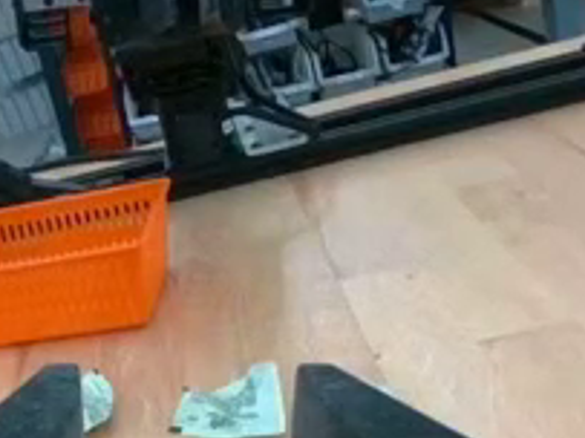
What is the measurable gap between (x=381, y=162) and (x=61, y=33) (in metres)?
0.272

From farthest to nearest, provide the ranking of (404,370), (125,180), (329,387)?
(125,180) → (404,370) → (329,387)

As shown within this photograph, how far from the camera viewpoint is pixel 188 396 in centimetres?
45.6

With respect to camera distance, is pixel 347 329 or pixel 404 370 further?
pixel 347 329

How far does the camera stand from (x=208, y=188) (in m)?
0.749

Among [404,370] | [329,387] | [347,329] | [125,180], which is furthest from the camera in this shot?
[125,180]

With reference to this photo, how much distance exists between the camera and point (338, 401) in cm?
9.6

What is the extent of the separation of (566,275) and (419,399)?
0.127m

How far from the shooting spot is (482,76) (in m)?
0.825

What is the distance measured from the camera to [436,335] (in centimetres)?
47.7

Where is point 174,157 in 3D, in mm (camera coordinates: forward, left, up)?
(752, 97, 50)

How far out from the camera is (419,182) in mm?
678

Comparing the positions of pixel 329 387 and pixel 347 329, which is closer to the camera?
pixel 329 387

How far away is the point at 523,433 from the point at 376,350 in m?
0.096

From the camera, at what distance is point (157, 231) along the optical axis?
1.841 feet

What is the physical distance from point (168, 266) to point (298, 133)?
196 mm

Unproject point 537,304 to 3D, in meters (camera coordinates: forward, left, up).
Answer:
(0.492, -0.116, -0.042)

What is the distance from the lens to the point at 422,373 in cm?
44.9

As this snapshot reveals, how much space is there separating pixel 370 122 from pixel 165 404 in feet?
1.222

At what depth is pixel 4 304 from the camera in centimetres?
53.1

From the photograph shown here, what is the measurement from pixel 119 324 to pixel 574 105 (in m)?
0.412

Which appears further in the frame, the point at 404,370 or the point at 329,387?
the point at 404,370

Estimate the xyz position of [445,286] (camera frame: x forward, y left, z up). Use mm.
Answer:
(526, -78, -37)
